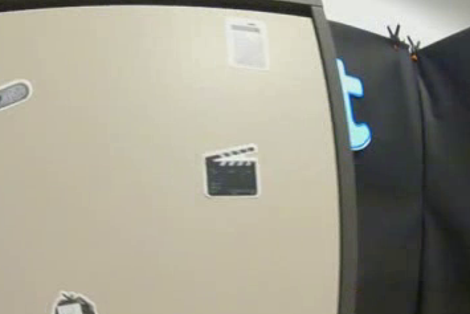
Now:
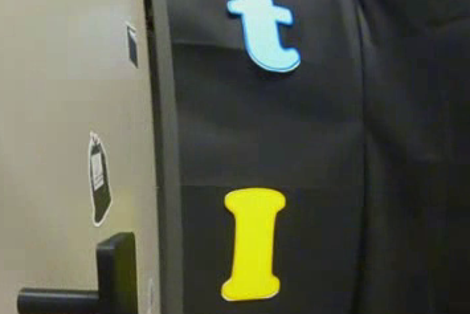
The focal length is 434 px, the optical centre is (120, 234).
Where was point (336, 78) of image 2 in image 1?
[398, 154]
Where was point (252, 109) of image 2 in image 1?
hidden
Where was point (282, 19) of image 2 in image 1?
[353, 90]
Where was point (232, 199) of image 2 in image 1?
hidden
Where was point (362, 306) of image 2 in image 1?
out of view
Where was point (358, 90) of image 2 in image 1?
[417, 165]
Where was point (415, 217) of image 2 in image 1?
out of view
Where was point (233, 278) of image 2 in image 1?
out of view
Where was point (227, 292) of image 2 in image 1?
out of view
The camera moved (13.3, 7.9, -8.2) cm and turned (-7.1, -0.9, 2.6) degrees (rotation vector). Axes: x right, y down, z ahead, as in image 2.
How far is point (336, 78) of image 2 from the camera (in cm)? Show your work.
Same point in image 1: (398, 154)
Lens distortion: too large to triangulate
Depth: about 88.6 cm
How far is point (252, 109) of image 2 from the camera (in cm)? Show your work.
Same point in image 1: hidden, so can't triangulate
Depth: about 89.1 cm
